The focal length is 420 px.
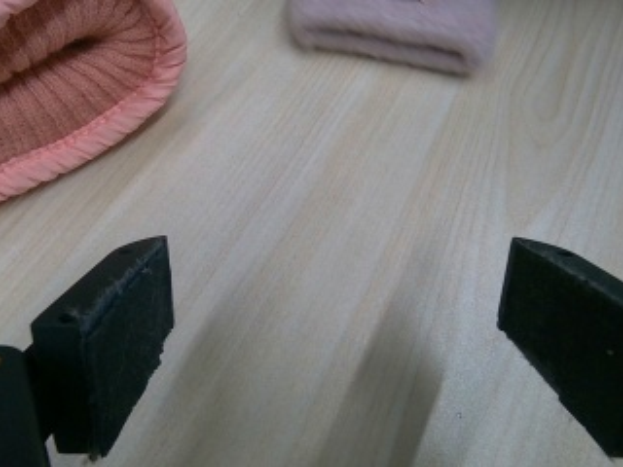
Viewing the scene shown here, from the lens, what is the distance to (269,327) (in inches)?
4.74

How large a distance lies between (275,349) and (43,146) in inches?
3.69

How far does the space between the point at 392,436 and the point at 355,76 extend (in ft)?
0.42

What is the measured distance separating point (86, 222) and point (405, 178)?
0.10 m

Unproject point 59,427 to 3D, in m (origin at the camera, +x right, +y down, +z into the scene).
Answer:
(-0.039, 0.030, 0.064)

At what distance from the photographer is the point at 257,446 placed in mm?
107

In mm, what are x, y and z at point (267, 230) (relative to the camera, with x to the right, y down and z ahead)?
(-14, -1, 134)

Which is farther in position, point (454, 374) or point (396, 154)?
point (396, 154)

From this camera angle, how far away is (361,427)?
11.2 cm

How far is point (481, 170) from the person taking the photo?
0.15m

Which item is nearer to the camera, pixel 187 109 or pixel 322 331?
pixel 322 331

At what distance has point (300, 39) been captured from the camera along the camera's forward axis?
169mm

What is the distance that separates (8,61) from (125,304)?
83 millimetres

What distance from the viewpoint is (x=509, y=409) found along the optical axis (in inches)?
4.65

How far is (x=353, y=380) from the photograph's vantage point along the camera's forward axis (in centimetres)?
11.7

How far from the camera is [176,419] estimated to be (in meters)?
0.11

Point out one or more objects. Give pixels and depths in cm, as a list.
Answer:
- coral ski glove (34, 96): 11.8 cm
- pink knit cuff (392, 30): 16.2 cm

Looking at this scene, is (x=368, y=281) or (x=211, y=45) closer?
(x=368, y=281)
